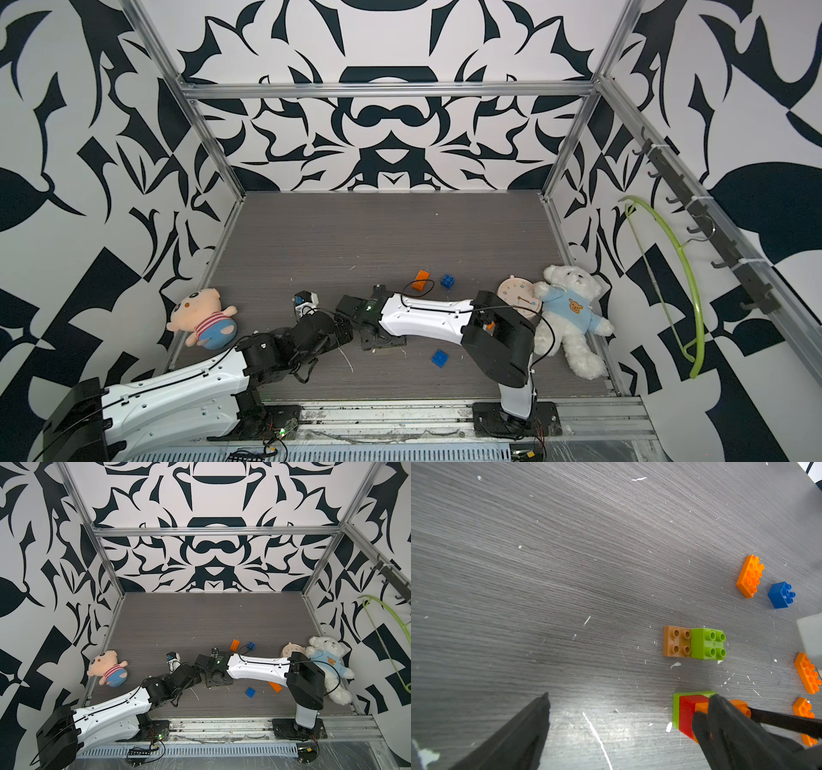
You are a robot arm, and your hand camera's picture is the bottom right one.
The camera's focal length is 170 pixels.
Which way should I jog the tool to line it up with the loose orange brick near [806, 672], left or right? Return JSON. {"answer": "right"}
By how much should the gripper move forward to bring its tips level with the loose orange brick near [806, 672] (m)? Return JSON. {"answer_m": 0.17}
